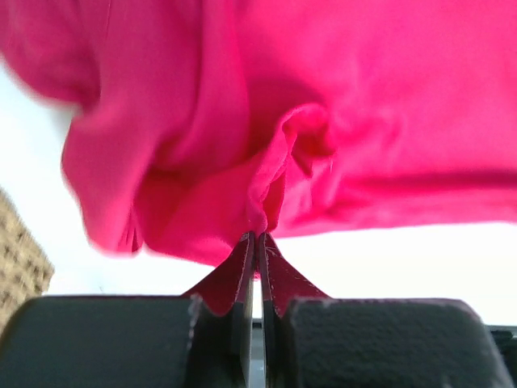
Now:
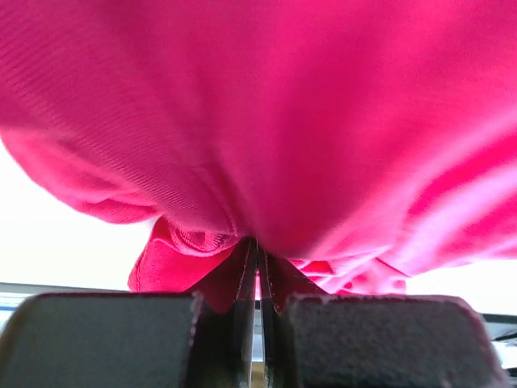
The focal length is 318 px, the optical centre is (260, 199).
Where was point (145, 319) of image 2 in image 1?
on the gripper
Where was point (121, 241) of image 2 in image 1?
[149, 265]
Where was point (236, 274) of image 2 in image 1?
on the gripper
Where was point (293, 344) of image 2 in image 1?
on the gripper
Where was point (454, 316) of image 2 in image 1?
on the gripper
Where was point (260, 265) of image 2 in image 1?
on the gripper
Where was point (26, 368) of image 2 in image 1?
on the gripper
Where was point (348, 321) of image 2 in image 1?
on the gripper
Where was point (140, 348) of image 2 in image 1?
on the gripper
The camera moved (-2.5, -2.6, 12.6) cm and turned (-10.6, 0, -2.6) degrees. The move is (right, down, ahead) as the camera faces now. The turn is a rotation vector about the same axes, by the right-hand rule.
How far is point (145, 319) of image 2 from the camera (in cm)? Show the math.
Same point in image 1: it moves with the camera, so can't triangulate
Depth ~ 3.2 cm
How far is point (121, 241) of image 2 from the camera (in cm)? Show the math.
Same point in image 1: (149, 265)
Lens distortion: small
Without the rotation = (149, 265) rotated by (10.6, 0, 2.6) degrees = (150, 200)
Parallax in y = 200 - 241 = -41 px
Pixels from centre = 200 - 199 = 1 px
Depth = (focal length * move down - pixels from centre * move ahead) / parallax = (318 * (-2.6) - 1 * 12.6) / (-41) = (-826.8 - 12.6) / (-41) = -839.4 / (-41) = 20.5 cm
